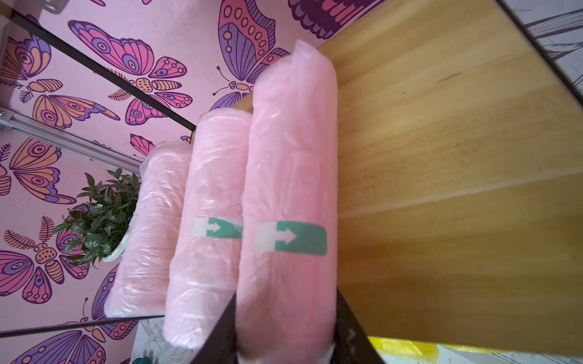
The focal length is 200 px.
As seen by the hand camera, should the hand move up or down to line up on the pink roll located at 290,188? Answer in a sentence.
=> In this camera frame, the fingers aim at the pink roll located at 290,188 once they move up.
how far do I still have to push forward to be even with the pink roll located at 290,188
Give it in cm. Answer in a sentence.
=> The approach depth from the fingertips to the pink roll located at 290,188 is about 0.9 cm.
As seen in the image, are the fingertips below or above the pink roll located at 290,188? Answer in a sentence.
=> In the image, the fingertips are below the pink roll located at 290,188.
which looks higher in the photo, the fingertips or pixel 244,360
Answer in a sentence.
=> The fingertips are higher in the photo.
